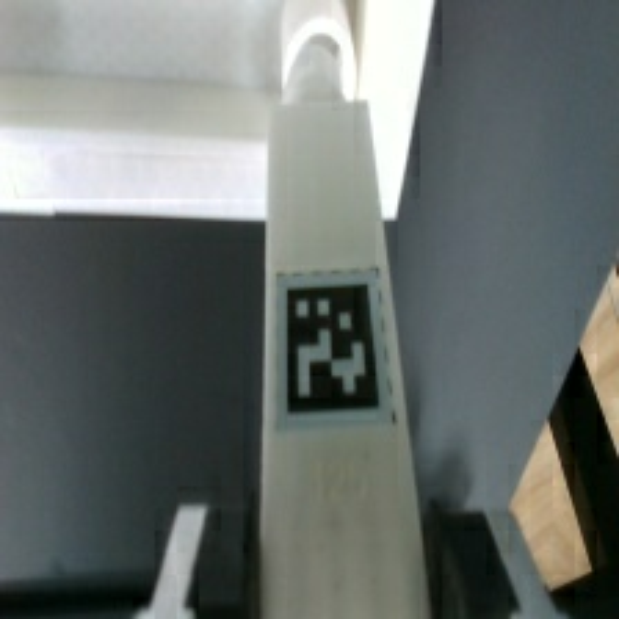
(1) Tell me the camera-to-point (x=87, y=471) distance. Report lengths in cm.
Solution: 35.5 centimeters
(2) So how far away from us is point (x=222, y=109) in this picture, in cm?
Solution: 21.2 centimeters
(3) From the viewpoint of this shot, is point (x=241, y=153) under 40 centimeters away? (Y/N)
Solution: Y
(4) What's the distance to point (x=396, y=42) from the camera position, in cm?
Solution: 19.1 centimeters
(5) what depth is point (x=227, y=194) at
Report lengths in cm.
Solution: 21.5 centimeters
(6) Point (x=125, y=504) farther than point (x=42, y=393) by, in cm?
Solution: 7.0 centimeters
